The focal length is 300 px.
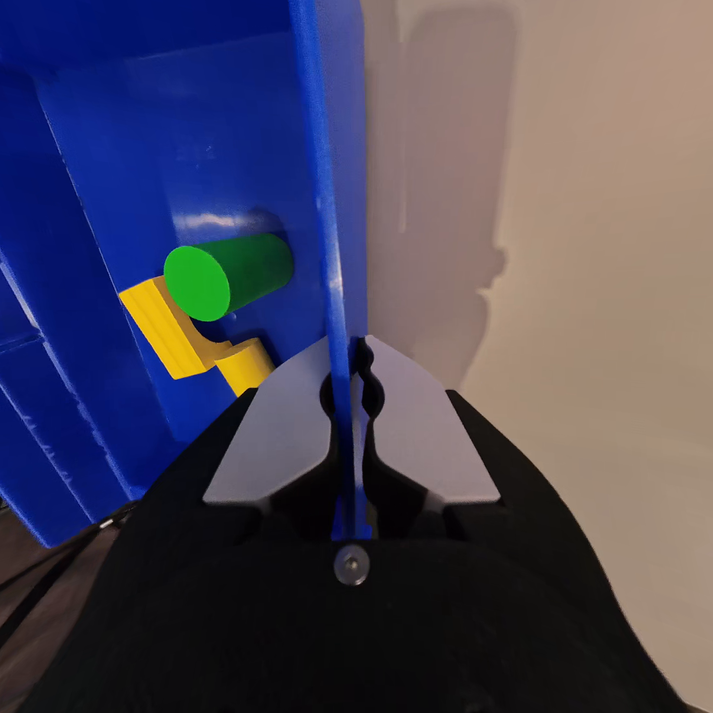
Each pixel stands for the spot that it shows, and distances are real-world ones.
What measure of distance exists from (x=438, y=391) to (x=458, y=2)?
0.553ft

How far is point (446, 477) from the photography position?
0.227ft

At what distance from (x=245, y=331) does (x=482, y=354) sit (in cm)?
15.8

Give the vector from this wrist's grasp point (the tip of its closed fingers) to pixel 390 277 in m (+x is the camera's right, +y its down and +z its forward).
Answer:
(0.023, -0.044, 0.044)

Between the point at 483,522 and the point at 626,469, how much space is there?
0.221 meters

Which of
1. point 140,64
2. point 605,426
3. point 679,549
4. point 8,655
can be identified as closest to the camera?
point 140,64

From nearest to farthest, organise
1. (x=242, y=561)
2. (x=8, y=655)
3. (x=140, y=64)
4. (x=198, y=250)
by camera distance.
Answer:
(x=242, y=561)
(x=198, y=250)
(x=140, y=64)
(x=8, y=655)

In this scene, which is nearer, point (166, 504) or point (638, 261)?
point (166, 504)

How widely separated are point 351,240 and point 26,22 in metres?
0.162

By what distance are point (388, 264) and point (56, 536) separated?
10.73 inches

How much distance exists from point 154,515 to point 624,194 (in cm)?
21.9

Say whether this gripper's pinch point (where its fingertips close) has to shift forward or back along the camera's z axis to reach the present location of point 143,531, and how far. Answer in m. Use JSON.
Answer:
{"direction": "back", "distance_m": 0.087}

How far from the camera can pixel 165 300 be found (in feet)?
0.547

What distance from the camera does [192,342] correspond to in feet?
0.588

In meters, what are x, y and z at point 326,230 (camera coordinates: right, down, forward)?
(-0.008, -0.031, 0.074)

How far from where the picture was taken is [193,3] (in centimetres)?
11.5

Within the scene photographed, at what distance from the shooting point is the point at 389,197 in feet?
0.556

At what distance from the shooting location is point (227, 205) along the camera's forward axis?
0.548 ft

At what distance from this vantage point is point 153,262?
0.191 metres

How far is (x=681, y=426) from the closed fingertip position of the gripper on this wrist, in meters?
0.211

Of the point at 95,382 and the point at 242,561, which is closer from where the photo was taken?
the point at 242,561

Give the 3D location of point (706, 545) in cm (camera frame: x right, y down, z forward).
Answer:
(25.2, 13.6, 21.5)

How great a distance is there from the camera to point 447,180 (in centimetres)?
15.9

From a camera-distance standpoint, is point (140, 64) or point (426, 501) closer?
point (426, 501)

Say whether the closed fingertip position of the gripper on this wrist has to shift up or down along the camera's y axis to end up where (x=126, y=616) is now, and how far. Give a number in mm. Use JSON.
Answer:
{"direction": "down", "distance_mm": 47}

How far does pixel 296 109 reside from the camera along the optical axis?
0.458 ft

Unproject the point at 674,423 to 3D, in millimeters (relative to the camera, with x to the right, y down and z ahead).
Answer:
(196, 41, 184)
